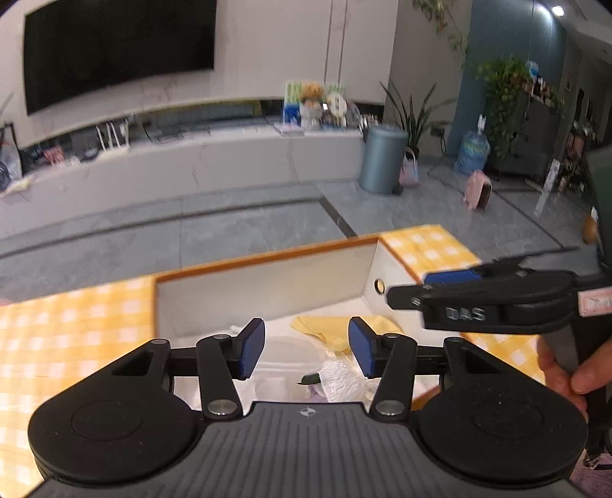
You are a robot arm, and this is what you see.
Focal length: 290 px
For the point at <457, 150> and the point at <387, 23>, whose distance to the camera is larger? the point at <457, 150>
Can you tell me whether the point at <350, 17> or the point at <544, 235> is closer to the camera? the point at <350, 17>
Depth of the point at <125, 171> from the viewer? 1.26 m
What's the distance to the point at <326, 224> from the camera position? 1.38 m
